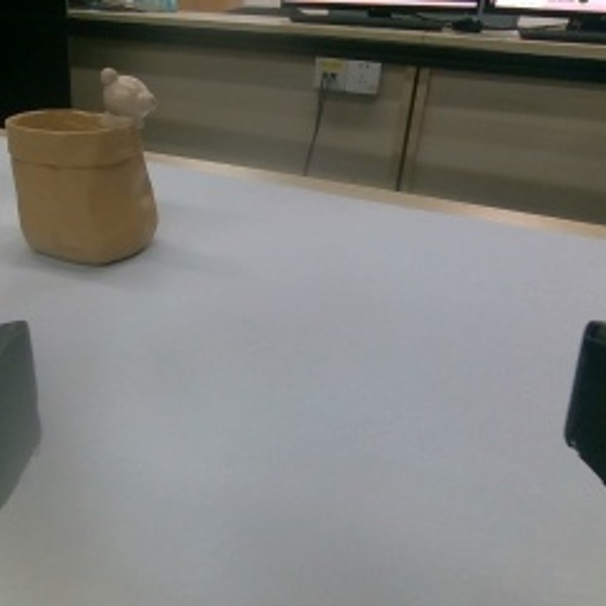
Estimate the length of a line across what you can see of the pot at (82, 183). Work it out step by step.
Real size ≈ 7.4 cm
Edges: (12, 170), (144, 165)
Apparent size = √((144 − 12)² + (170 − 165)²) = 132 px
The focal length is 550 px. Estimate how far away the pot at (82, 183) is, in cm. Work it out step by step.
Distance = focal length × real size ÷ apparent size = 550 × 7.4 ÷ 132 = 30.8 cm
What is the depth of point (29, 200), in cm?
31.8
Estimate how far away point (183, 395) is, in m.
0.228
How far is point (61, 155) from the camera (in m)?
0.295
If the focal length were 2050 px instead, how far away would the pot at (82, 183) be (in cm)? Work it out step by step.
Distance = focal length × real size ÷ apparent size = 2050 × 7.4 ÷ 132 = 114.9 cm
